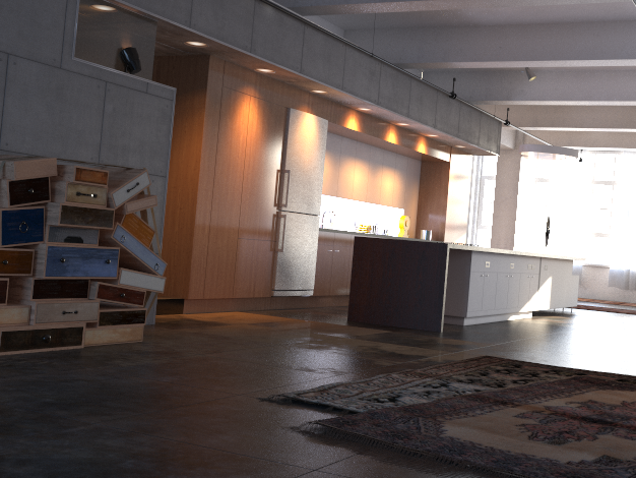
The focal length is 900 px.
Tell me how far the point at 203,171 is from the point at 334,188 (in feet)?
12.8

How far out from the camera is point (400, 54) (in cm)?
1260

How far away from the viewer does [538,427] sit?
4.42m

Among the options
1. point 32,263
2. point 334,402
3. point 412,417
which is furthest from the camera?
point 32,263

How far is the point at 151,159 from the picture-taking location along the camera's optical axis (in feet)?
26.4

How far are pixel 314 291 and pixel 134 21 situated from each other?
16.0 ft

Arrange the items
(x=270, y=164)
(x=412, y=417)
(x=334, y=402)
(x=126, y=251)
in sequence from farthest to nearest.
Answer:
(x=270, y=164) > (x=126, y=251) > (x=334, y=402) > (x=412, y=417)

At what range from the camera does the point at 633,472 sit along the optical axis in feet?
11.9

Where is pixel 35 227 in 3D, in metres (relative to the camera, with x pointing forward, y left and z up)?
(6.06, 1.86, 0.08)

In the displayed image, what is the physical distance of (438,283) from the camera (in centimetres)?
970

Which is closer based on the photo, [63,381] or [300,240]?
[63,381]

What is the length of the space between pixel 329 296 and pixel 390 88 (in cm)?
293

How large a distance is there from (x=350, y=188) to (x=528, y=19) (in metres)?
3.70

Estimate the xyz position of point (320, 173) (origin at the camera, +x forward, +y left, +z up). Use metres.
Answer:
(11.54, -0.04, 0.84)

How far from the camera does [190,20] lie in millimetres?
8360

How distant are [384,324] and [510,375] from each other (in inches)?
143

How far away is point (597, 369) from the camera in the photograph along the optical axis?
289 inches

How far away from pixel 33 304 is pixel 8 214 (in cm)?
62

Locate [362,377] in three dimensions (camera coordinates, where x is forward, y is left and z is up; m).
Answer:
(5.90, -0.29, -0.91)

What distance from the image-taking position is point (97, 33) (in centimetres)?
749

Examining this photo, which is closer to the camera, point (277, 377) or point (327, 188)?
point (277, 377)

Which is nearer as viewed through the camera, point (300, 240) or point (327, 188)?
point (300, 240)

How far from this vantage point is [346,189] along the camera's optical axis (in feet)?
44.2
